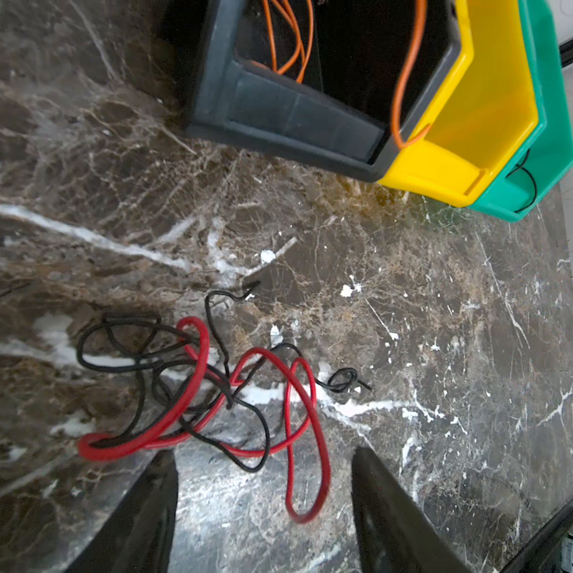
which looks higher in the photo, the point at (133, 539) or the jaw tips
In the photo, the jaw tips appear higher than the point at (133, 539).

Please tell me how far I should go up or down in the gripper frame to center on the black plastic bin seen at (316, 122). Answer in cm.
The up/down offset of the black plastic bin seen at (316, 122) from the tool axis, in the tool frame, is 8.5 centimetres up.

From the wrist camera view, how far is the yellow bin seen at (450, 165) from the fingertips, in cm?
Measured from the fingertips, the yellow bin seen at (450, 165) is 21.6 centimetres away.

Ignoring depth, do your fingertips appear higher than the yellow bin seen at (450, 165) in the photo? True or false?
False.

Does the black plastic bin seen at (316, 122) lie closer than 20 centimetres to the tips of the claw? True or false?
true

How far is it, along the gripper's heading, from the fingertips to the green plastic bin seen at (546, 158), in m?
The approach depth from the fingertips to the green plastic bin seen at (546, 158) is about 0.260 metres.

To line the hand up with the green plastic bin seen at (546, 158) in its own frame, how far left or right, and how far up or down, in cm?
Aligning the claw with the green plastic bin seen at (546, 158) in the end effector's frame takes 27.3 centimetres to the right and 5.3 centimetres up.

